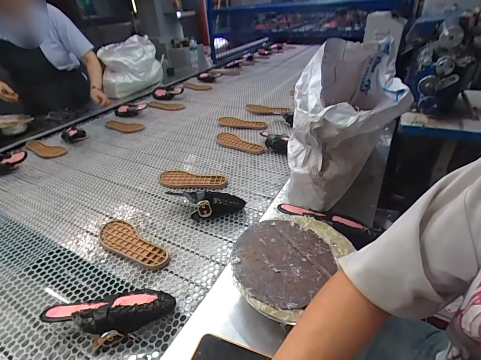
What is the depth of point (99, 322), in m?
0.454
